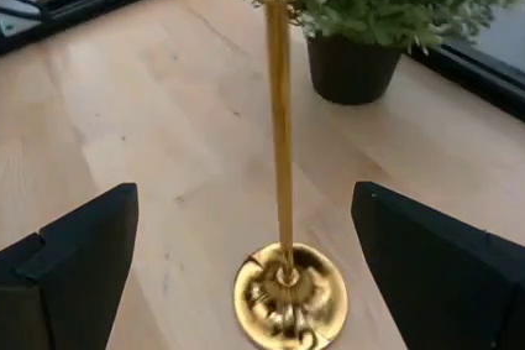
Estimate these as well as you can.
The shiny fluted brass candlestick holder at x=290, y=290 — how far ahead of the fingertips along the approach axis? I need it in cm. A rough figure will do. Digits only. 9
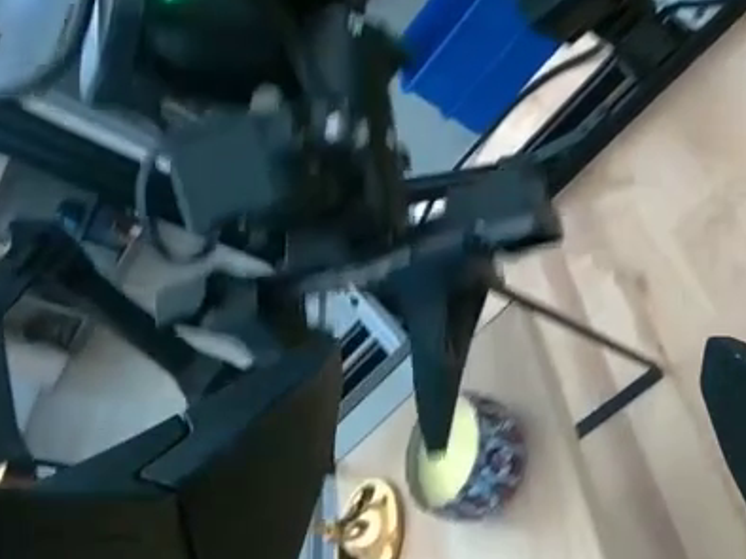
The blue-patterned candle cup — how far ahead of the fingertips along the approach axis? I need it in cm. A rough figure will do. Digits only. 13
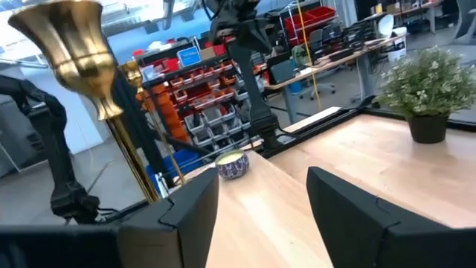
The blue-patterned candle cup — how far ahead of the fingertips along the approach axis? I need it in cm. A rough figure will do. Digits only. 28
